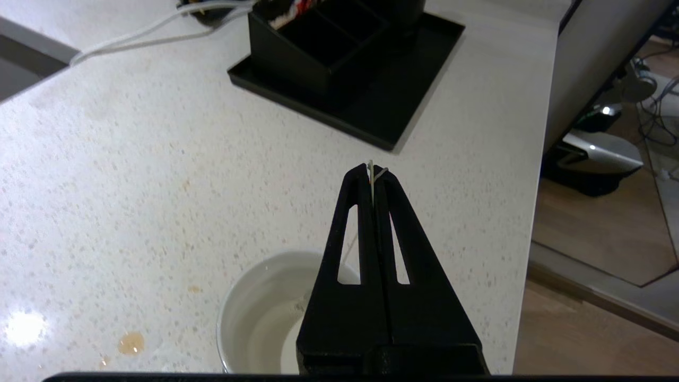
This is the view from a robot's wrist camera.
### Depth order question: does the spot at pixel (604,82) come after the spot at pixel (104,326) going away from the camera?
yes

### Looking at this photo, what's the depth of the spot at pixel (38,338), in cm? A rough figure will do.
about 26 cm

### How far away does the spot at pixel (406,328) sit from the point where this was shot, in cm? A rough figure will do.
about 7 cm

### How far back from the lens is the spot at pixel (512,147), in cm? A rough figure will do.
about 45 cm

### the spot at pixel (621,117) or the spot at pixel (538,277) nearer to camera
the spot at pixel (538,277)

